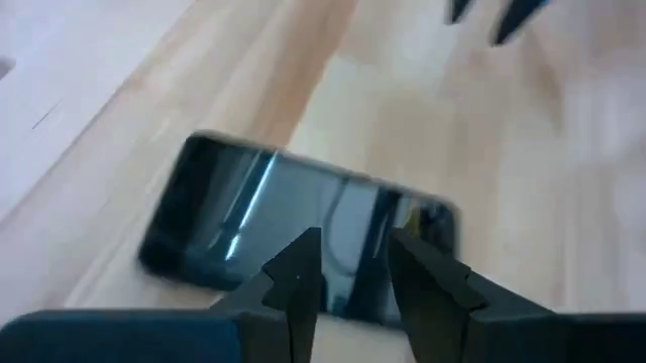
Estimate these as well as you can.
how far is the black phone in front of gripper along the direction its pointing
Roughly is fine.
5 cm
Which direction and how far sideways to align the fingertips with the black phone? Roughly is fine.
left by 5 cm
